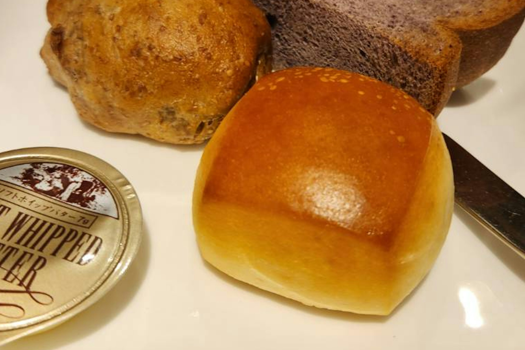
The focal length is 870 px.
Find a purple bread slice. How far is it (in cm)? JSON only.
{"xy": [369, 10], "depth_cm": 24.3}
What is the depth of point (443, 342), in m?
0.193
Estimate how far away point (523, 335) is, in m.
0.194
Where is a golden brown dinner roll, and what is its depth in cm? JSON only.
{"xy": [326, 190], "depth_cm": 18.7}
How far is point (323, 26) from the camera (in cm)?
24.6
